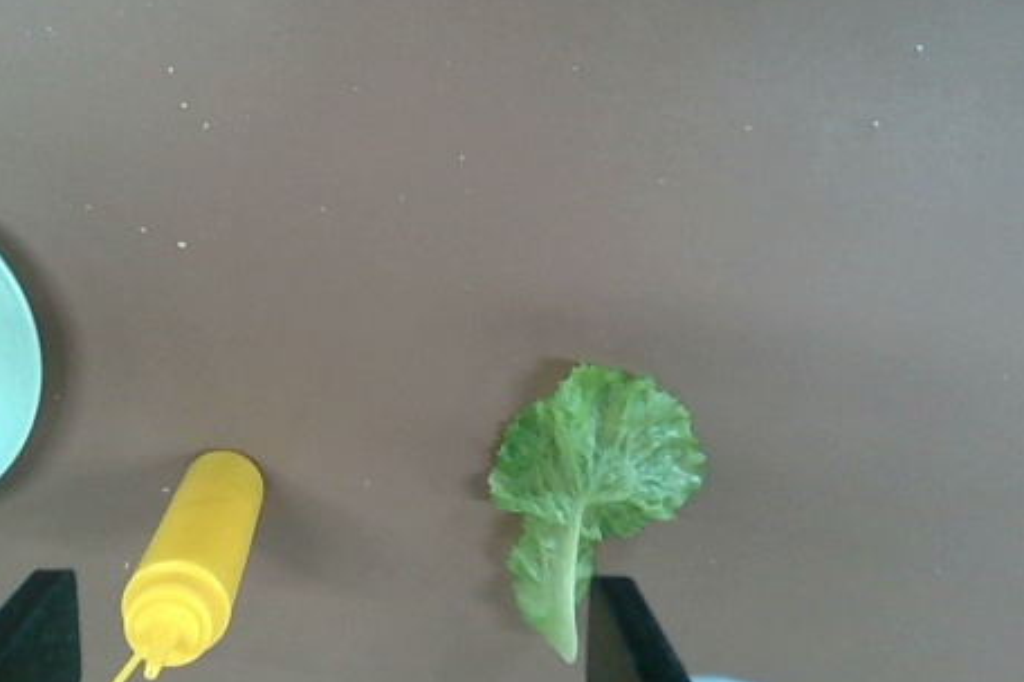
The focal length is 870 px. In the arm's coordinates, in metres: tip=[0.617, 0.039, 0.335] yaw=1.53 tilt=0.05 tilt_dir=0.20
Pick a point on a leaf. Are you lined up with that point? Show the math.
Leaf: pixel (596, 467)
Going straight down, the gripper lands at: (366, 286)
Offset right in the image ≈ 0.131 m
Offset up in the image ≈ -0.105 m
Image right, in the arm's axes = (cos(yaw), sin(yaw)) = (cos(1.53), sin(1.53)) = (0.041, 0.999)
Image up, in the arm's axes = (-sin(yaw), cos(yaw)) = (-0.999, 0.041)
Move = offset right × image right + offset up × image up = 0.131 × (0.041, 0.999) + (-0.105) × (-0.999, 0.041) = (0.110, 0.127) m
Target = tip + move = (0.617, 0.039) + (0.110, 0.127) = (0.727, 0.166) m
Distance to move = √(0.110² + 0.127²) = 0.168 m
Lined up (within 0.02 m)? 0.168 ≥ 0.02, so no
